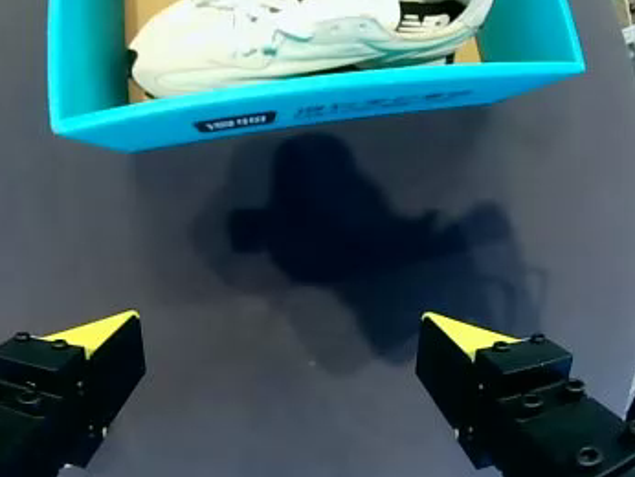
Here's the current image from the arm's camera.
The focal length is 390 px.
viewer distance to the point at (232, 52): 23.9 cm.
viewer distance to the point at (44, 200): 30.6 cm.
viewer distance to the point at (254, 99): 19.8 cm.
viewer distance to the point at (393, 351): 38.0 cm.
